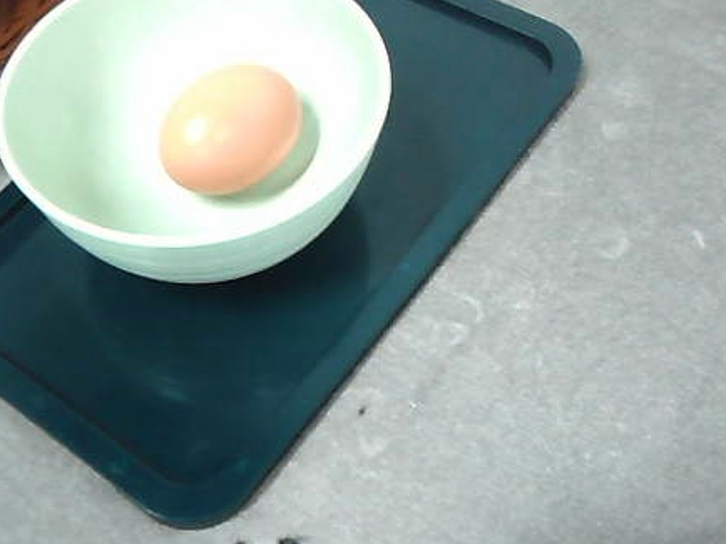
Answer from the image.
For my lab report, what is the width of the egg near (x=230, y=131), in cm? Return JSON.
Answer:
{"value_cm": 5.6}
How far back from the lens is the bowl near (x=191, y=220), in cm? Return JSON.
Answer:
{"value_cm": 29.9}
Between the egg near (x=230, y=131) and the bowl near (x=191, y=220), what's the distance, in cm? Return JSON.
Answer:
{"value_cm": 4.1}
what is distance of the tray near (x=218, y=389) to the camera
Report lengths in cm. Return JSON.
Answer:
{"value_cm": 27.2}
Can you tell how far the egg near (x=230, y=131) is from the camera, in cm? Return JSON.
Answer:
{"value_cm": 27.3}
